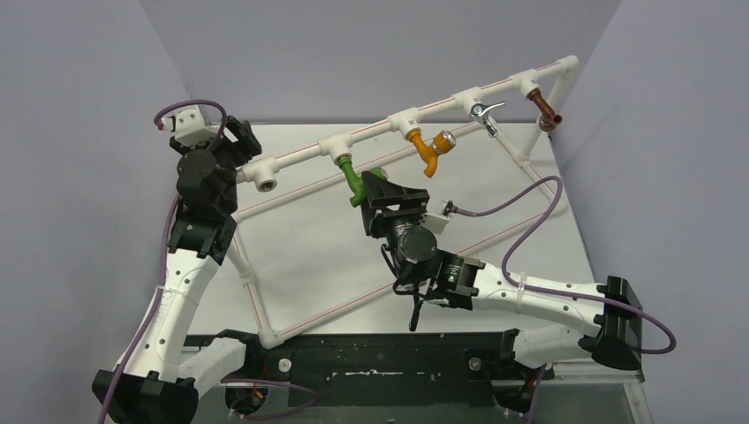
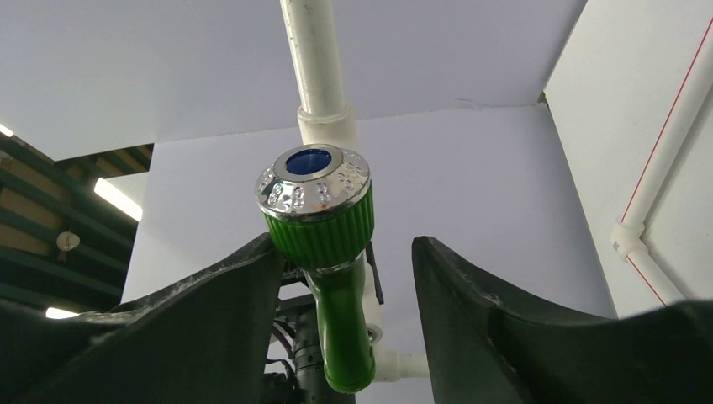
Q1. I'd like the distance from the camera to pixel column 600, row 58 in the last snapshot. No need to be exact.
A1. 56 centimetres.

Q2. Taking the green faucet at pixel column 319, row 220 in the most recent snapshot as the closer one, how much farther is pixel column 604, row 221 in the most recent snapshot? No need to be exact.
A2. 48 centimetres.

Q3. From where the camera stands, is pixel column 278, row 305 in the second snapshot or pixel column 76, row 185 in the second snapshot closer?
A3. Pixel column 278, row 305 in the second snapshot.

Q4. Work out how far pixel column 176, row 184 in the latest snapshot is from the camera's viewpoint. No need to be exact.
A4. 85 centimetres.

